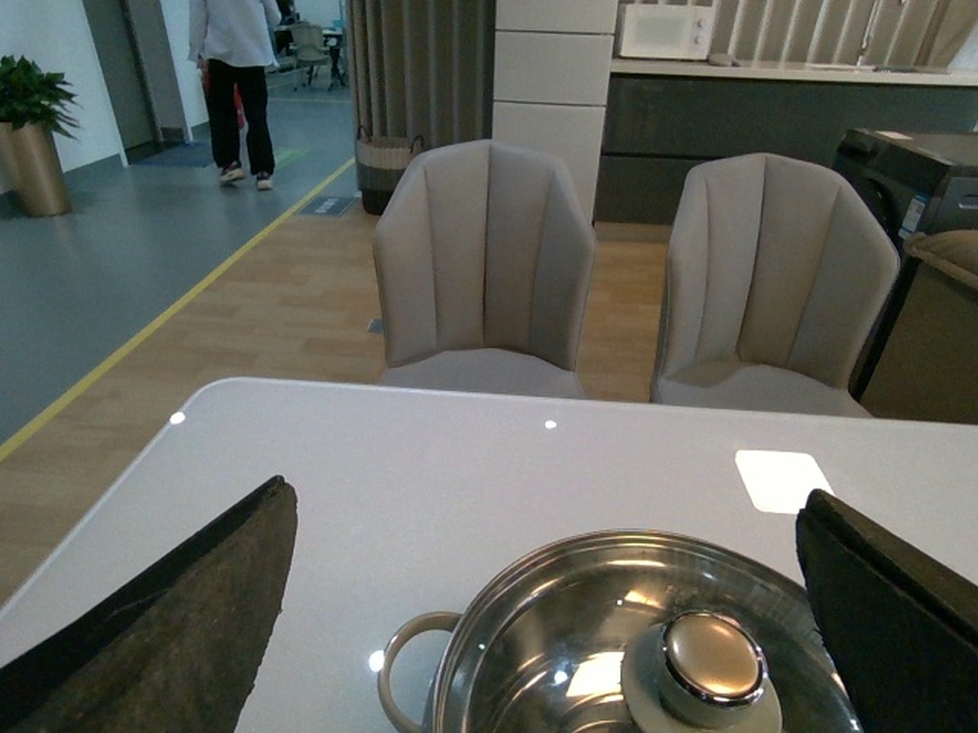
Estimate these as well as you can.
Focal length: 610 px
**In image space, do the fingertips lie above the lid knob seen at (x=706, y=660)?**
yes

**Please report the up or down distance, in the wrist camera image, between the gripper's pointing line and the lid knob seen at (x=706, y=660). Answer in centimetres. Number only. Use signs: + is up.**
-17.4

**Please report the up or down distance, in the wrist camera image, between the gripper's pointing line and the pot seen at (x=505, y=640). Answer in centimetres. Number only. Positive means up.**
-24.2

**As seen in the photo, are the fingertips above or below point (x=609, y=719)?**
above

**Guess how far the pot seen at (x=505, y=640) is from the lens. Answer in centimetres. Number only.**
35.4

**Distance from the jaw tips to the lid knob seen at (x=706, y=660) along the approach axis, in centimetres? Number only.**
9.1

